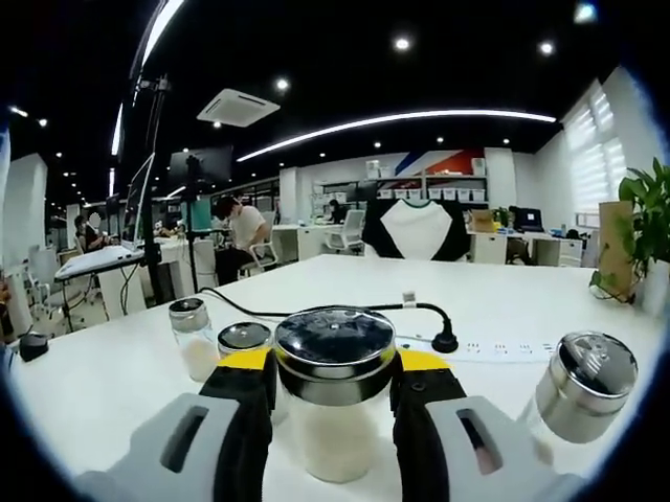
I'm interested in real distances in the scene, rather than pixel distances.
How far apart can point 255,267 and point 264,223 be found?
0.445 metres

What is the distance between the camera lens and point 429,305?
0.247 metres

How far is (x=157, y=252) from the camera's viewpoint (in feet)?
1.676

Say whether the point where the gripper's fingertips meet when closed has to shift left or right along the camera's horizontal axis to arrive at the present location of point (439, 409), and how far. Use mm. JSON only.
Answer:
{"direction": "right", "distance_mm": 21}

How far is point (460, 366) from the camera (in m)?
0.200

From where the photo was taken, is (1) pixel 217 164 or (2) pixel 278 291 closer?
(2) pixel 278 291

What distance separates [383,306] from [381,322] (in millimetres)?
195

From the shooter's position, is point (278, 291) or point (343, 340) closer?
point (343, 340)

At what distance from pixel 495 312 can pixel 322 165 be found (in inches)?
235.56

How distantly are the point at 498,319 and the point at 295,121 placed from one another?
4.323m

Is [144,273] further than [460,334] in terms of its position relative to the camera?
Yes

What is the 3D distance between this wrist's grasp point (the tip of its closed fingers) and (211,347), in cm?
16.6

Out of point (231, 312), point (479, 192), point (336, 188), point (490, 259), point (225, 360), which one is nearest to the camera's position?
point (225, 360)

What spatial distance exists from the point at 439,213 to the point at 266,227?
5.241 feet

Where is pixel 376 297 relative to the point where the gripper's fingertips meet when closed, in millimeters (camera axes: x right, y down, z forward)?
(80, 45, 327)

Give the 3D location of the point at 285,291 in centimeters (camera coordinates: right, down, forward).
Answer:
(-11.4, 9.8, 51.3)

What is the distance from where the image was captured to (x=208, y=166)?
1520mm

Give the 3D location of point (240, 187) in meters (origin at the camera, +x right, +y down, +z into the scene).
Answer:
(-2.578, -1.738, 5.581)

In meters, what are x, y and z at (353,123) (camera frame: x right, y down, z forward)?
(0.329, -2.077, 3.196)

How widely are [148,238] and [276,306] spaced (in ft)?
1.417

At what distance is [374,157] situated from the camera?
5093mm

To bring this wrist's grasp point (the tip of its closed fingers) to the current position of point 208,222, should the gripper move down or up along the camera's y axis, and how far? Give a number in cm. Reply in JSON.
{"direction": "up", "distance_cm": 27.8}

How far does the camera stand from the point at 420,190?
4419mm

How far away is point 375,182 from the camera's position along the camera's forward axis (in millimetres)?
3475

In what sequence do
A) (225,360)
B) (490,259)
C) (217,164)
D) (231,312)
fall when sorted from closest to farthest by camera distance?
(225,360) → (231,312) → (217,164) → (490,259)

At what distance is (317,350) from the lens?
0.259ft

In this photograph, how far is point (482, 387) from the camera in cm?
15.6
